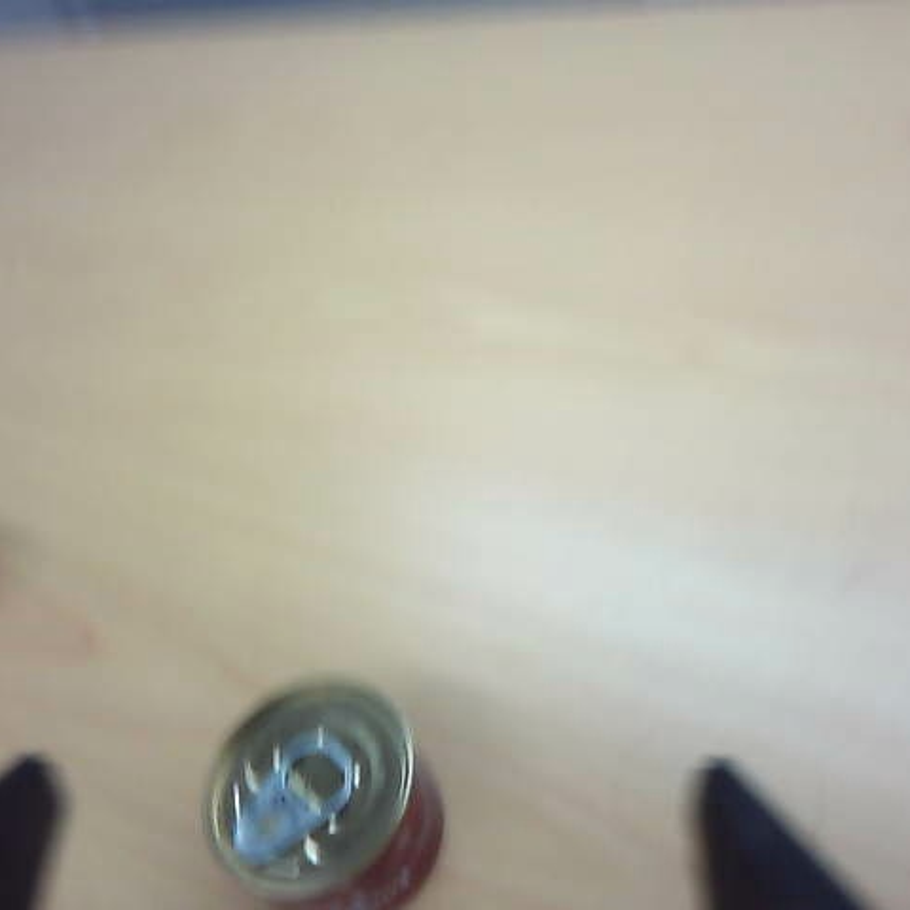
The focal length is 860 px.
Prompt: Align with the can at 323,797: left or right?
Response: From what I can see, left.

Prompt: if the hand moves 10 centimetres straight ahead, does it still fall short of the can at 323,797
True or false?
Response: false

